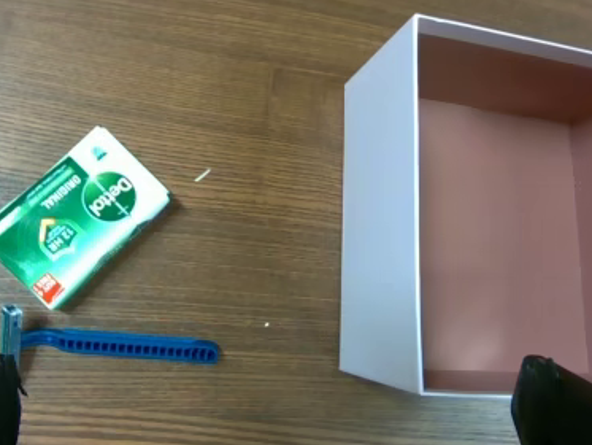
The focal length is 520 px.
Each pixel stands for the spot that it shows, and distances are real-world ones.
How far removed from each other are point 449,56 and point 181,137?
16.9 centimetres

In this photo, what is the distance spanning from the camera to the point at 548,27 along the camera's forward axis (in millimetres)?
421

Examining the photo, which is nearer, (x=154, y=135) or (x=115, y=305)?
(x=115, y=305)

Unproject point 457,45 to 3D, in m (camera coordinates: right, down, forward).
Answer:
(0.092, -0.101, 0.293)

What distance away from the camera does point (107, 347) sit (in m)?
0.28

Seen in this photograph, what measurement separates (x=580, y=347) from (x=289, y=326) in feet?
0.70

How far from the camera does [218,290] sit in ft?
1.00

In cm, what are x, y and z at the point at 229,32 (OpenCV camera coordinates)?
(-4.5, -12.6, 33.6)

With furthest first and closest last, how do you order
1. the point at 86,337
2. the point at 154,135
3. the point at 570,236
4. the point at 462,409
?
1. the point at 570,236
2. the point at 462,409
3. the point at 154,135
4. the point at 86,337

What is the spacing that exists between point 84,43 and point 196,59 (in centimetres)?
6.9

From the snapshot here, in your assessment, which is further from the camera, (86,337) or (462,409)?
(462,409)

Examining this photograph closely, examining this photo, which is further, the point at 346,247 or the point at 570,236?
the point at 570,236

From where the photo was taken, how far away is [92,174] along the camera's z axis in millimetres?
268

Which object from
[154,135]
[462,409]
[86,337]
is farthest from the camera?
[462,409]

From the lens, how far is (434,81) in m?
0.34

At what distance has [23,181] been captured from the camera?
28.3cm

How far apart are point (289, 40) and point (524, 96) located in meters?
0.17

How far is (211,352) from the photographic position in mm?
296

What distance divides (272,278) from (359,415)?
0.10 meters

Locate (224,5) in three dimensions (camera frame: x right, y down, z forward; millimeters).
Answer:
(-48, -146, 338)

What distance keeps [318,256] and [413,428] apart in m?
0.12

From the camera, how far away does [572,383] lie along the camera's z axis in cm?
8.2

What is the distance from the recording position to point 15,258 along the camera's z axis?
0.25m
